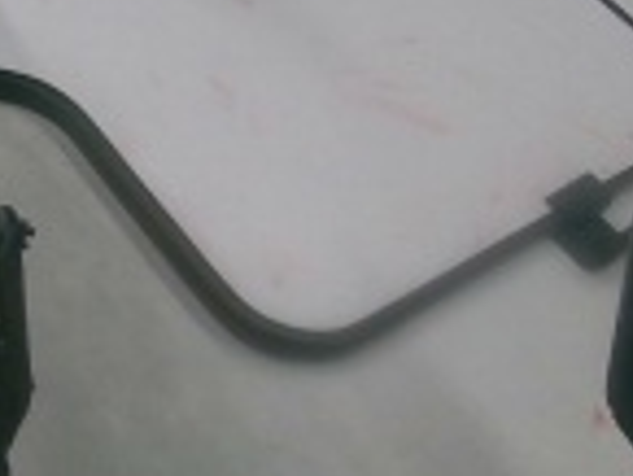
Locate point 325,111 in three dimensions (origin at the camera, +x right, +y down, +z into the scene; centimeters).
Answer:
(0.1, -2.7, 20.2)

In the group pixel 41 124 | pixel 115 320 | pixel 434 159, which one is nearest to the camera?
pixel 115 320

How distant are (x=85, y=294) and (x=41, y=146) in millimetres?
34

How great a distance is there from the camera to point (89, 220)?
16.8cm

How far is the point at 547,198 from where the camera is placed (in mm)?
206

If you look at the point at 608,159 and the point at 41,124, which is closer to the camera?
the point at 41,124

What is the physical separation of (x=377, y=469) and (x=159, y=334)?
0.140 ft

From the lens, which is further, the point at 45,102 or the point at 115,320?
the point at 45,102

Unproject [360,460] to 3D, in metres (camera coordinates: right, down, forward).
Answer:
(0.007, 0.037, 0.157)

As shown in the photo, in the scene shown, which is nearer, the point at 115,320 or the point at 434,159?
the point at 115,320

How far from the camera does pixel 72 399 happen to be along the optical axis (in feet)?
0.480

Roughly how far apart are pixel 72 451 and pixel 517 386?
0.082m

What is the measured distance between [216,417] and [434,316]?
0.050 metres

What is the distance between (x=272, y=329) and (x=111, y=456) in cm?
3.6

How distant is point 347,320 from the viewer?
0.169m

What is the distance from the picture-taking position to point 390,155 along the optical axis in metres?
0.200

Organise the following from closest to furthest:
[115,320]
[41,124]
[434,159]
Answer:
[115,320]
[41,124]
[434,159]

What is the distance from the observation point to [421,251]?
0.185 metres

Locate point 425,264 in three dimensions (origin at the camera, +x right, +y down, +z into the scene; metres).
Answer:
(0.020, 0.005, 0.183)

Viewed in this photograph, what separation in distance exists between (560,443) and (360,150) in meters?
0.069

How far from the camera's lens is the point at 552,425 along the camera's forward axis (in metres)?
0.175

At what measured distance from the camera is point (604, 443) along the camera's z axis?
0.578 feet

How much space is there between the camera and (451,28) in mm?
236
